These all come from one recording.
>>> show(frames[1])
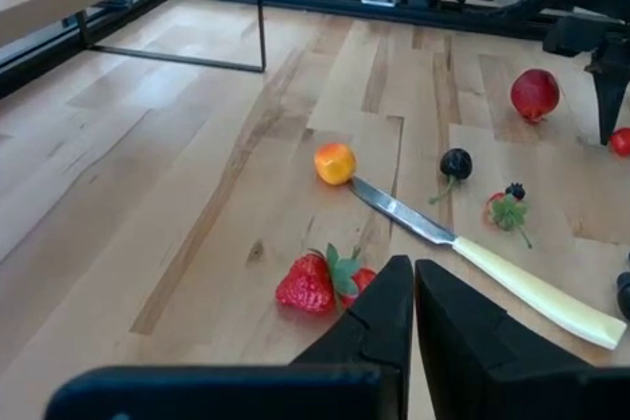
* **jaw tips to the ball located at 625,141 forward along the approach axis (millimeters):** 301
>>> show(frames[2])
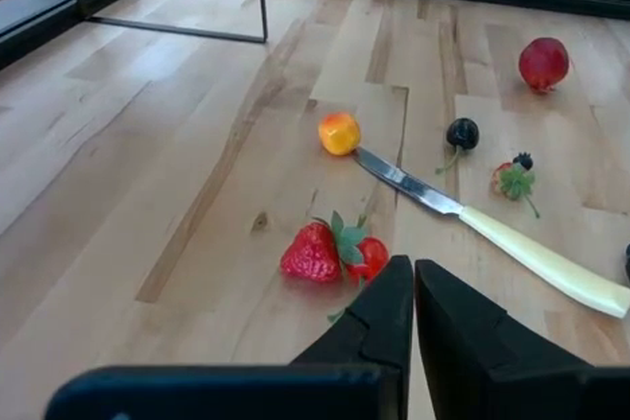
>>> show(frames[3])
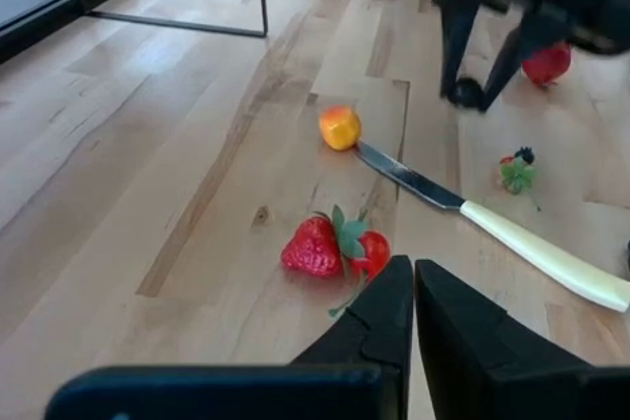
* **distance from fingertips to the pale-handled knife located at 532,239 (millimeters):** 176
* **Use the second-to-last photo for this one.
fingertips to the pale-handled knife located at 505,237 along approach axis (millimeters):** 149
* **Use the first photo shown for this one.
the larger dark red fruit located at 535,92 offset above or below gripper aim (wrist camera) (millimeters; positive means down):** -9
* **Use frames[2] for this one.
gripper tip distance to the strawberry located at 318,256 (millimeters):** 128
